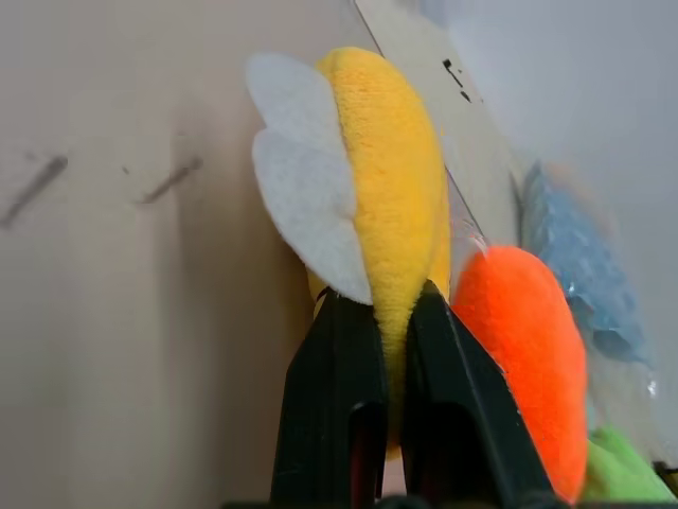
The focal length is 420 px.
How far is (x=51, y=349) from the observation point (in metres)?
0.080

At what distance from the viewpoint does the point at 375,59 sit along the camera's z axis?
11.3cm

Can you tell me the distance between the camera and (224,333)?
0.346 feet

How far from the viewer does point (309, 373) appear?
0.064 m

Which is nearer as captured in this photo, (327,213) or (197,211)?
(327,213)

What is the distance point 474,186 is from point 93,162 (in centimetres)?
28.3

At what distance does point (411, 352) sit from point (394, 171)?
40 mm

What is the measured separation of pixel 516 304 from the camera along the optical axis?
0.518 feet

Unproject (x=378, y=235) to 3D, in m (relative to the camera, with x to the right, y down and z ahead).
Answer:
(0.007, -0.004, 0.078)

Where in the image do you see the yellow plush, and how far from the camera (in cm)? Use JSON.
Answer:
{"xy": [387, 212], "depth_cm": 8.1}

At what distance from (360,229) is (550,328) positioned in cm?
11.7

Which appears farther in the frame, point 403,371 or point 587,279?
point 587,279

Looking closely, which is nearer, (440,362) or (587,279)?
(440,362)

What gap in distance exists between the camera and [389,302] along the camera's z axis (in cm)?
7.2

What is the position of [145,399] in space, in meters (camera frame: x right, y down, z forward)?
(-0.041, 0.030, 0.088)

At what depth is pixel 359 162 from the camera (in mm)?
87

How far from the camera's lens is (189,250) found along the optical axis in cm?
10.7
